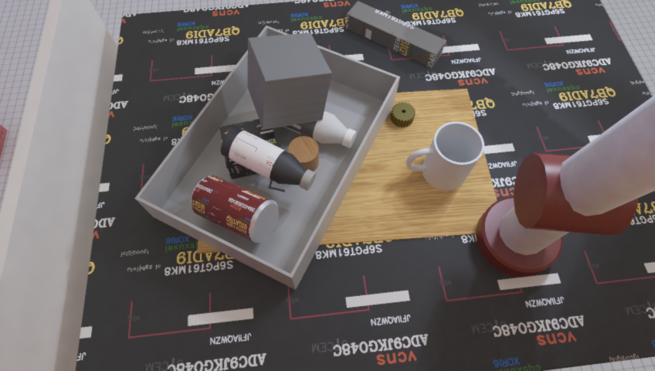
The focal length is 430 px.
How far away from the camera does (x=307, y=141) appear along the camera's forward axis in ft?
2.289

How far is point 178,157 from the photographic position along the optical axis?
67.4cm

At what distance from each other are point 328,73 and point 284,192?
0.680ft

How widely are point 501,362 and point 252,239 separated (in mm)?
390

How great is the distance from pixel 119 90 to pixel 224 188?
347 mm

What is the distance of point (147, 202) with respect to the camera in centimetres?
61.7

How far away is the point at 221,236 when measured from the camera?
671 millimetres

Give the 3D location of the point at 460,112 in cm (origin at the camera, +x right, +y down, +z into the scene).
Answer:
(24.3, -13.3, 77.7)

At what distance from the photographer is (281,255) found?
65.7 centimetres

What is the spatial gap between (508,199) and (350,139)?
0.266 meters

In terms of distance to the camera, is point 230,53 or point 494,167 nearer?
point 494,167

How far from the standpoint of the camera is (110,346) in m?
0.606

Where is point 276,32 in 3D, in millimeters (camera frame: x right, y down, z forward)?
(-92, -274, 765)

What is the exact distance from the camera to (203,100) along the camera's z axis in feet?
2.594

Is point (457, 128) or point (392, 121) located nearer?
point (457, 128)

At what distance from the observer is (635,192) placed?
398mm

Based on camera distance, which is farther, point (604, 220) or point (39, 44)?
point (39, 44)
